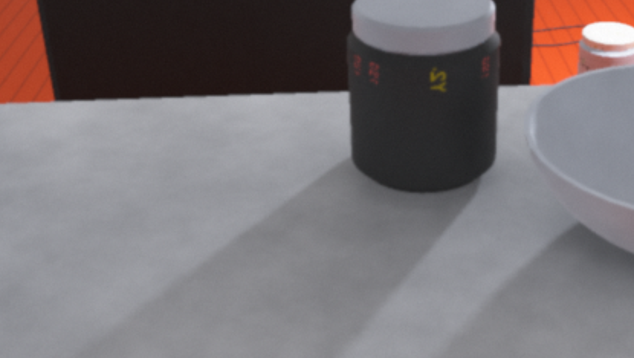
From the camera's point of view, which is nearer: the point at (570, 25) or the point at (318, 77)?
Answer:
point at (318, 77)
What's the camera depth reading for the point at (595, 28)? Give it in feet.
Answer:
4.8
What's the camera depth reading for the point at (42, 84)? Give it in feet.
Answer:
5.4
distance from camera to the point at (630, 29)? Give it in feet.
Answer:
4.7
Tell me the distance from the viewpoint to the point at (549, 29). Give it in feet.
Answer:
5.8
